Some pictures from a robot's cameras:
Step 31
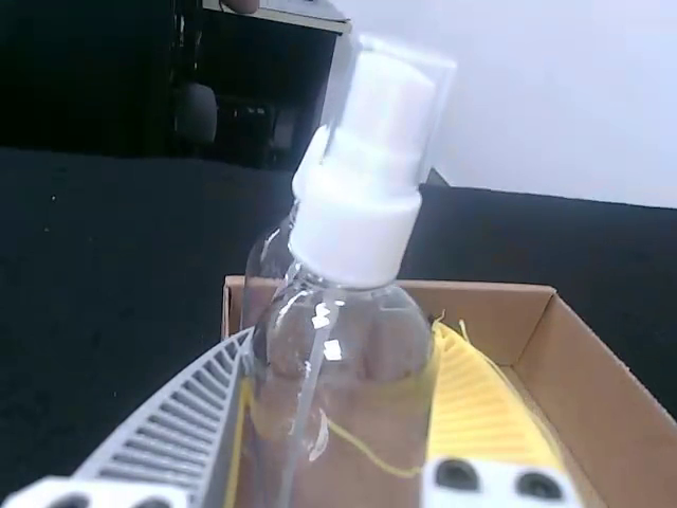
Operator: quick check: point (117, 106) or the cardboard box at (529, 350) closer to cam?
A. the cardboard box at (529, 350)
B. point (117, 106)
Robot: A.
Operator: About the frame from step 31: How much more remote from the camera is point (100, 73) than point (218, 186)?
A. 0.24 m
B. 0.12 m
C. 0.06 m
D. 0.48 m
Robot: A.
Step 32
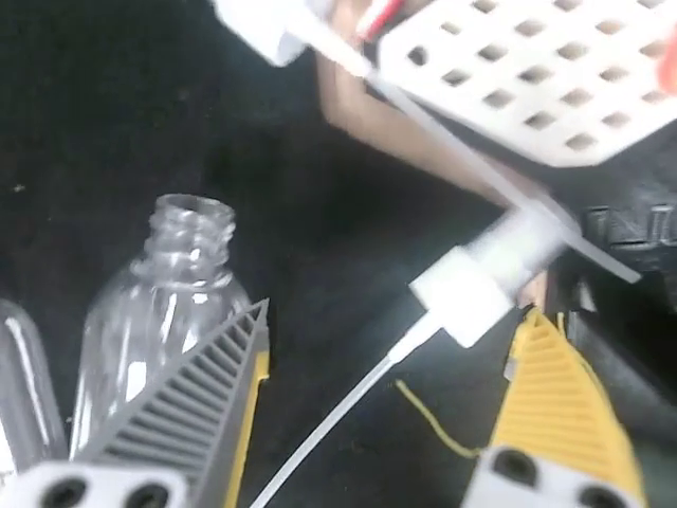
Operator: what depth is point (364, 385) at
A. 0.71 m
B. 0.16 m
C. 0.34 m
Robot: B.
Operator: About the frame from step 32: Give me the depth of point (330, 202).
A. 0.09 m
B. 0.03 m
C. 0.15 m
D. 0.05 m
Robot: C.
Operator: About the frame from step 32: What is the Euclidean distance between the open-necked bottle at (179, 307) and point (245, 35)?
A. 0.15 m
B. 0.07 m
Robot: B.
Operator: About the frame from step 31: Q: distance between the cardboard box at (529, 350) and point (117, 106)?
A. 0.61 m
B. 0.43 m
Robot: A.
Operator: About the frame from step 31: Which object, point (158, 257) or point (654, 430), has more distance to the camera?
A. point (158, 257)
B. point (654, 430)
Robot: A.
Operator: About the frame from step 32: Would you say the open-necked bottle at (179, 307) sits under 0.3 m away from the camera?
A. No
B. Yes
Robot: B.
